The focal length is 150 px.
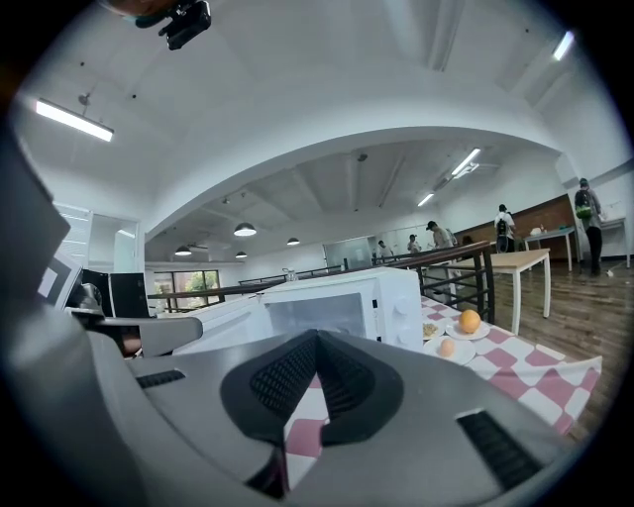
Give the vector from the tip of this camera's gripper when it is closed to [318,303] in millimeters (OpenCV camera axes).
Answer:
(13, 170, 516)

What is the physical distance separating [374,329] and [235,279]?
520.7 centimetres

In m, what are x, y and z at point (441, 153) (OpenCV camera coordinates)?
(2.511, -1.980, 2.164)

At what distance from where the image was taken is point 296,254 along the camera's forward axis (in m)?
4.386

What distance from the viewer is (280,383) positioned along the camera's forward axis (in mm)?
66

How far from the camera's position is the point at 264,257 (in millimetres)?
4524

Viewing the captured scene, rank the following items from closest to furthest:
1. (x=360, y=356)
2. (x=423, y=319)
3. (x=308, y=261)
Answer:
(x=360, y=356), (x=423, y=319), (x=308, y=261)

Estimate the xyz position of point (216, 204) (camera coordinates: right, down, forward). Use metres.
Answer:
(-2.261, -1.067, 2.909)

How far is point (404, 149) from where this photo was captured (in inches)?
85.49

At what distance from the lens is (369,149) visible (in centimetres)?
220.5

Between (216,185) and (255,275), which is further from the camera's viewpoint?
(255,275)

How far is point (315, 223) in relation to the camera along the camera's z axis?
4.344 metres

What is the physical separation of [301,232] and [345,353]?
4.393 metres

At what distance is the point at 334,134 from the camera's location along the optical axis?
3.769 feet

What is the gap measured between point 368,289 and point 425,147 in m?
3.245

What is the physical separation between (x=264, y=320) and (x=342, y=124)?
1.623 m

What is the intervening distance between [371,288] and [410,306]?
0.101 meters

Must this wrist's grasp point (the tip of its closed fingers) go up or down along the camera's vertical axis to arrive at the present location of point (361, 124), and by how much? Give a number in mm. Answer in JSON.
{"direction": "up", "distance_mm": 1228}

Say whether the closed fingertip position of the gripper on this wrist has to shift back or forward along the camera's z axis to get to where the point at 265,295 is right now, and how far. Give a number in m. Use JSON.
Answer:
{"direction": "forward", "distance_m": 0.298}

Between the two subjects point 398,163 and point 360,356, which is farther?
point 398,163

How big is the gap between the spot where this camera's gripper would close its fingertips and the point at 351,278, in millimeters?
277

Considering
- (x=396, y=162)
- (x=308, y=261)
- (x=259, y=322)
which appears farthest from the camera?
(x=308, y=261)

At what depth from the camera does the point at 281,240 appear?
448.5cm

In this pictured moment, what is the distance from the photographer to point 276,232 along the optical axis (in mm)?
4528

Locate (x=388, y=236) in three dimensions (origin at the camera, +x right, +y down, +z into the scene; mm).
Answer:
(1971, -430, 3853)

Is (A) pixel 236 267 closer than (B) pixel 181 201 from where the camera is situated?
No

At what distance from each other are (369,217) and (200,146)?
13.369 feet
